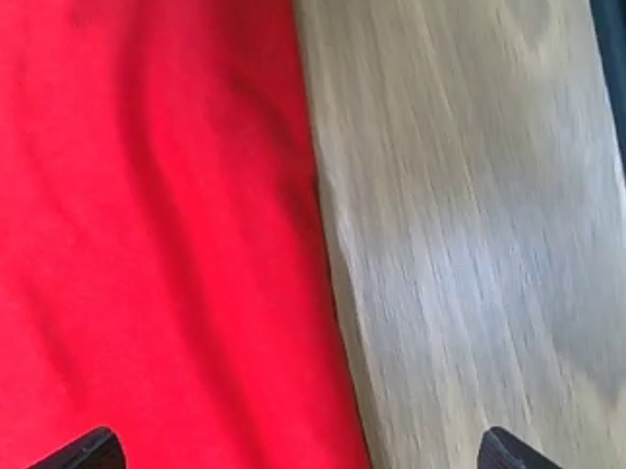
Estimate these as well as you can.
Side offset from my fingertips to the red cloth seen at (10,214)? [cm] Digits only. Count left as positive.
11.3
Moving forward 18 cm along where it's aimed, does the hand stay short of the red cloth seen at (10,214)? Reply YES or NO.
NO
